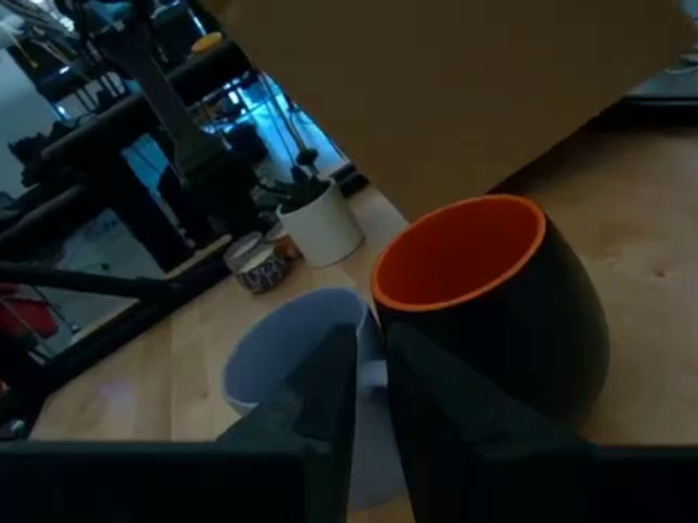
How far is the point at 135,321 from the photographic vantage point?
64.1cm

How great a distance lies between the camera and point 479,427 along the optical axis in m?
0.062

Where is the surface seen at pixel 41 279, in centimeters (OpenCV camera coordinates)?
(-41.3, 2.4, 61.0)

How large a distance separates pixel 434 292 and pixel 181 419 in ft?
0.960

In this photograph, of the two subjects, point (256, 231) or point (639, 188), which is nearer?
point (639, 188)

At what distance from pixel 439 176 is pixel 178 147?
0.369 metres

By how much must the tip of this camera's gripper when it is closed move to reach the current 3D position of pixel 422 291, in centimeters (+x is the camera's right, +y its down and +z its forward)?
(3.5, -0.2, 15.5)

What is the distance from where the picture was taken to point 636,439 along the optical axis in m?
0.236

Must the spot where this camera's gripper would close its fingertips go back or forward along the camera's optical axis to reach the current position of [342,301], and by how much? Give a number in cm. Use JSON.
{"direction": "forward", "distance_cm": 15.0}

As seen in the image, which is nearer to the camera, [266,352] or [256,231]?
[266,352]

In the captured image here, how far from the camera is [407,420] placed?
3.44 inches

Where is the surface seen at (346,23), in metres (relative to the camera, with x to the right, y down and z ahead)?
(-0.002, -0.190, 0.377)

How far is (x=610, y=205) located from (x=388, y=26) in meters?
0.233

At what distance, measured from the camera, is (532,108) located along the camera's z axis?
40.2 centimetres

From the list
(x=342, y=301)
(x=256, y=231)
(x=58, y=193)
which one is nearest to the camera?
(x=342, y=301)

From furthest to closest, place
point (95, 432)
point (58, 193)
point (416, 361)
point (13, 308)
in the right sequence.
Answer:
point (13, 308) → point (58, 193) → point (95, 432) → point (416, 361)

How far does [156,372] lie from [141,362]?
58 mm

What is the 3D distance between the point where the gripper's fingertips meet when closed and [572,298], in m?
0.127

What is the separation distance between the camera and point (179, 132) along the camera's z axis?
0.629 meters

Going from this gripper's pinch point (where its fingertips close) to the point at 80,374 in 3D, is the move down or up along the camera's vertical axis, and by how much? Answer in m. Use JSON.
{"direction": "down", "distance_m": 0.137}

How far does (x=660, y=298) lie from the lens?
29.8 cm

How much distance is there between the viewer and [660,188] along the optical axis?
388 millimetres

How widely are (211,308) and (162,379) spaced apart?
0.389ft

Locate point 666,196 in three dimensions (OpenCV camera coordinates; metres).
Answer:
(0.246, -0.050, 0.377)

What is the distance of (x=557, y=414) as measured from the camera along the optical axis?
0.209m

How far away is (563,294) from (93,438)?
0.485m

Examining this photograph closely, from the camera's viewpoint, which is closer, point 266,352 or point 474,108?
point 266,352
